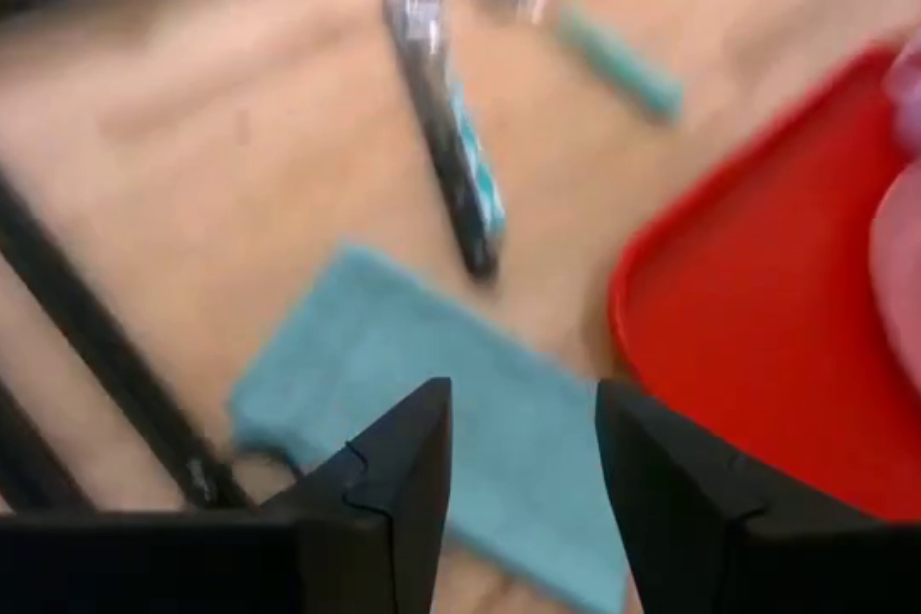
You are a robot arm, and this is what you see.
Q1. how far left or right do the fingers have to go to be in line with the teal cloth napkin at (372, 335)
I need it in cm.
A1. 7.3 centimetres to the left or so.

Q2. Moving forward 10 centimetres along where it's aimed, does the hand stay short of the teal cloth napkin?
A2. yes

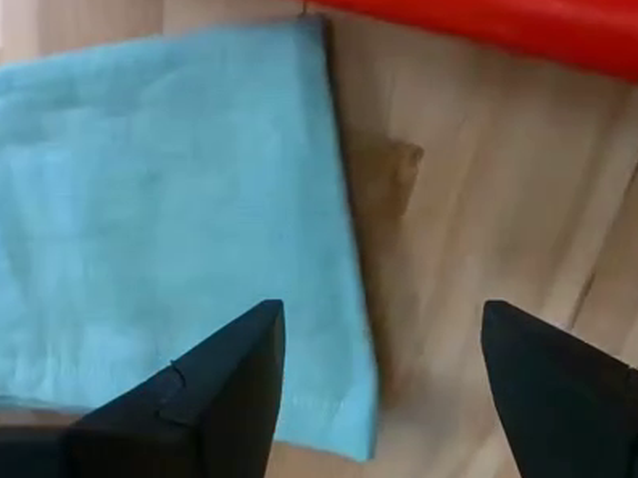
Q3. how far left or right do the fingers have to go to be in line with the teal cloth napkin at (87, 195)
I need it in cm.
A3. 9.0 centimetres to the left or so.

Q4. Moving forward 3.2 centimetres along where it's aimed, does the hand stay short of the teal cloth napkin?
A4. yes

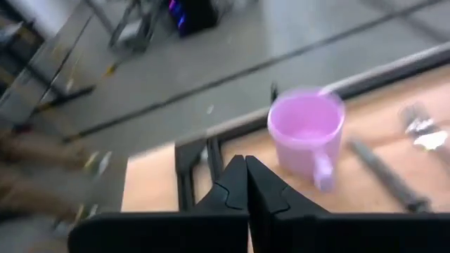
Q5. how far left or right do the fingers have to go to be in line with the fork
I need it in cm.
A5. 27.1 centimetres to the right or so.

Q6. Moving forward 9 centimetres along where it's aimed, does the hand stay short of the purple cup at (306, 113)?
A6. yes

